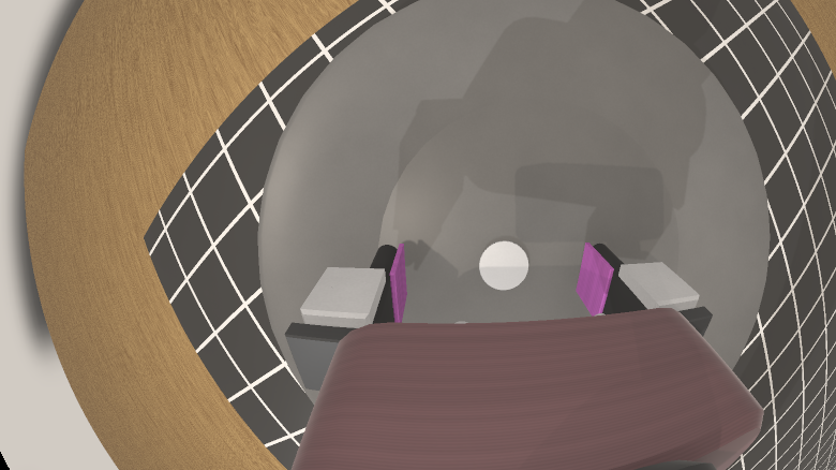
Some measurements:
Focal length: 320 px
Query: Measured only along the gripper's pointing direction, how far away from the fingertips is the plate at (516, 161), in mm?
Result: about 21 mm
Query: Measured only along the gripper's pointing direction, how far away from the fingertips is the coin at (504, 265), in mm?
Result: about 5 mm
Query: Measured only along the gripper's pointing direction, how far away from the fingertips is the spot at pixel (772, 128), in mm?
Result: about 18 mm
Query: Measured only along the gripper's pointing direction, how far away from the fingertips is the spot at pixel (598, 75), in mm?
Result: about 25 mm
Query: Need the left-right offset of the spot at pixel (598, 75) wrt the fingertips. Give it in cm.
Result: 4.9 cm right
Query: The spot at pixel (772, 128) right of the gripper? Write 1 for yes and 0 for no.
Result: 1
